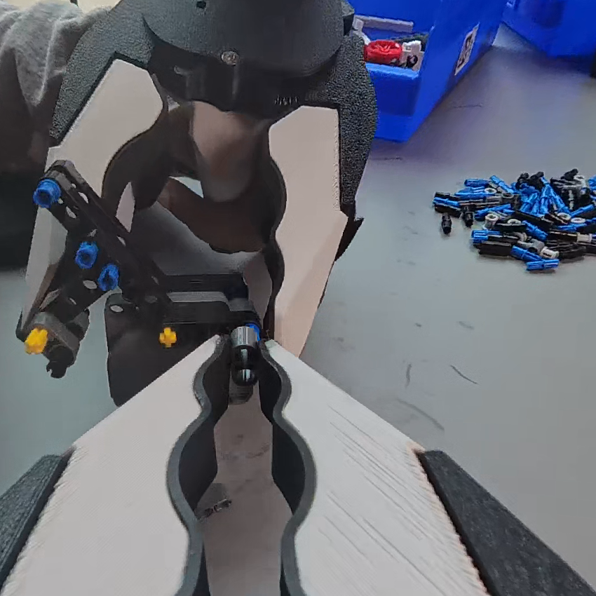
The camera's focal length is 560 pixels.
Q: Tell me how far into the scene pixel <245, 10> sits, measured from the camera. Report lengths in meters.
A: 0.220 m
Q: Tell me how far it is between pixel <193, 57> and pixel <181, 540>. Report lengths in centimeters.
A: 18.0 cm
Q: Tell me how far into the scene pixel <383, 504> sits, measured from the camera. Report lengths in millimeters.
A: 83 mm
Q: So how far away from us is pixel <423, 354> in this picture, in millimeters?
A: 273 mm
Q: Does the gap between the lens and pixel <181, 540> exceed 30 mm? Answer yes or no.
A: yes
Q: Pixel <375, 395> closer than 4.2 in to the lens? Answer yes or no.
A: no
